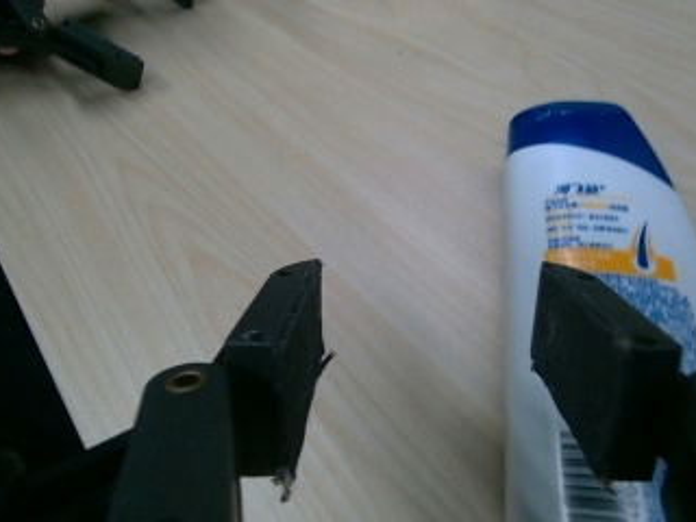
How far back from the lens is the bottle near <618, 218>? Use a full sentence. From where the picture was taken, the bottle near <618, 218> is about 13.1 centimetres away.
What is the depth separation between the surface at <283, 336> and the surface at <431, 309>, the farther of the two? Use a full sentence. Subtracting the depth of the surface at <283, 336> from that of the surface at <431, 309> gives 9.5 centimetres.
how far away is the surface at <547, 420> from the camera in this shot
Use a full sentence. In this image, the depth of the surface at <547, 420> is roughly 11.9 centimetres.
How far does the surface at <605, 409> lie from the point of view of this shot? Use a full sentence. The surface at <605, 409> lies at roughly 6.9 centimetres from the camera.
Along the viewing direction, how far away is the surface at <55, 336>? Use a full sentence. The range from the camera to the surface at <55, 336> is 20.0 centimetres.
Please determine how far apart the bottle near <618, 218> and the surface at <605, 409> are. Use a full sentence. From the bottle near <618, 218> to the surface at <605, 409> it is 8.1 centimetres.
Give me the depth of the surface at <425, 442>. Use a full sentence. The distance between the camera and the surface at <425, 442> comes out to 14.5 centimetres.
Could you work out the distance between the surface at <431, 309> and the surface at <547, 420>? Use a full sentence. A straight line from the surface at <431, 309> to the surface at <547, 420> would be 5.9 centimetres long.
